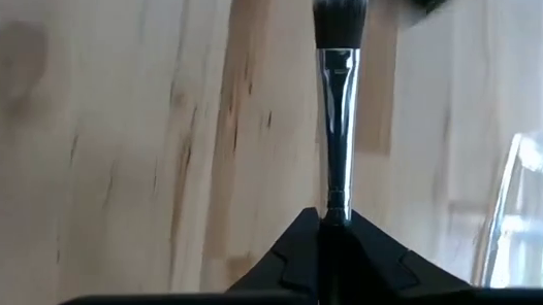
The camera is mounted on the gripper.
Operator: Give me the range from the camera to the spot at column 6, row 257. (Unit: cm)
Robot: approx. 10.7 centimeters
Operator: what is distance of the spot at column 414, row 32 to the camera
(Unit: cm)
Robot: approx. 17.8 centimeters
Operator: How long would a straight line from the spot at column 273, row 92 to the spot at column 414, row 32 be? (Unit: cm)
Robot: approx. 9.3 centimeters
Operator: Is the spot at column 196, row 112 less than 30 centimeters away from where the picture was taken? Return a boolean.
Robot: true
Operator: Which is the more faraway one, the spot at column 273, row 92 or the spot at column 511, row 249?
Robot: the spot at column 511, row 249
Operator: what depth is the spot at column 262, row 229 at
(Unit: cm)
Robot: approx. 13.8 centimeters
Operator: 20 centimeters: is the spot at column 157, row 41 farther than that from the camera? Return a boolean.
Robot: false
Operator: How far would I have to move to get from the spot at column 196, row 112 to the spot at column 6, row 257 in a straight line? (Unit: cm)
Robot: approx. 7.4 centimeters
